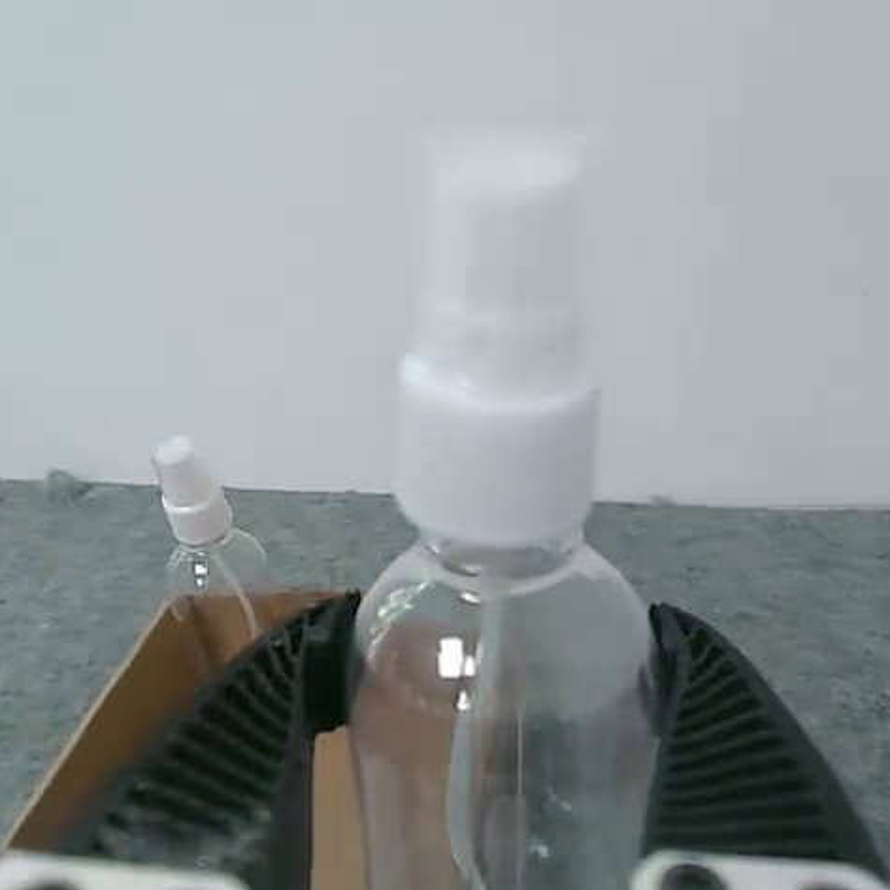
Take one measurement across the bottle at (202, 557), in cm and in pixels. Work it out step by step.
Physical span ~ 3.7 cm
Edges: (168, 561), (264, 551)
Span in the image = sqrt((264 - 168)**2 + (561 - 551)**2) = 97 px
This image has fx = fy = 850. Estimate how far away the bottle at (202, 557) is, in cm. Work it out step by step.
Distance from the camera = focal length * physical span / span in the image = 850 * 3.7 / 97 = 32.4 cm
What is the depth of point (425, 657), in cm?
10.7
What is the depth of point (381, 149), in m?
0.43
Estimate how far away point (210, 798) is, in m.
0.09
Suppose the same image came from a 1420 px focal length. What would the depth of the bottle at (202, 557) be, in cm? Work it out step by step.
Distance from the camera = focal length * physical span / span in the image = 1420 * 3.7 / 97 = 54.2 cm
